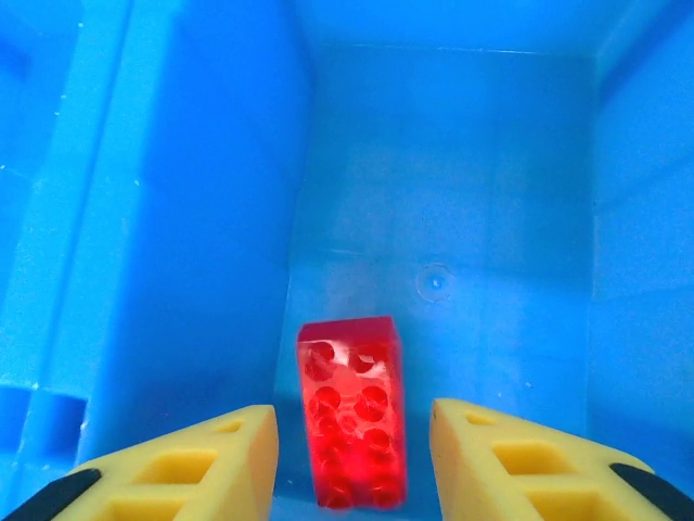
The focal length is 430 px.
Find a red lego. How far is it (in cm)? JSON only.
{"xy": [350, 366], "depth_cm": 13.2}
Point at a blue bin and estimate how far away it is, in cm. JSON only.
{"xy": [230, 174], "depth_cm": 11.9}
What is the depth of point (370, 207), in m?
0.186
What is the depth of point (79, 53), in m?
0.086
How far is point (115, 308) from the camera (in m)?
0.077
